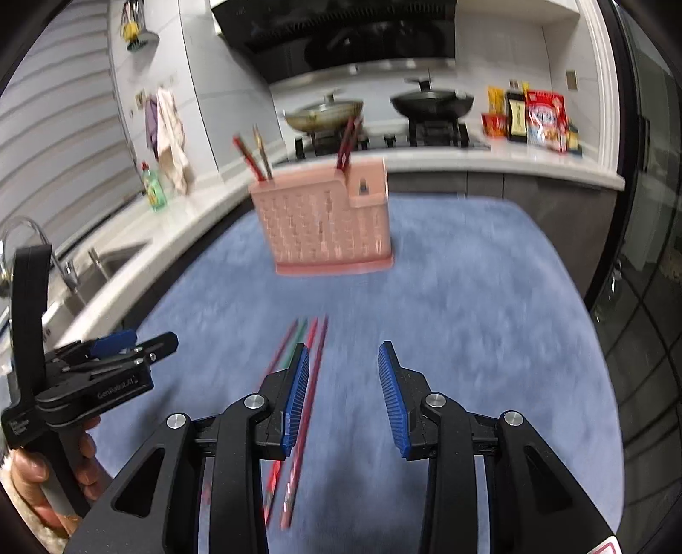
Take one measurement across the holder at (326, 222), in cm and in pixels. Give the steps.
Real size ≈ 16.2 cm
Opposite edges: (316, 165), (325, 274)
Size in the image = √((325 − 316)² + (274 − 165)²) = 109 px
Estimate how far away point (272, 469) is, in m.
0.186
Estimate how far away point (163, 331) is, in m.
0.352
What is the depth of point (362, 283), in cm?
36.2
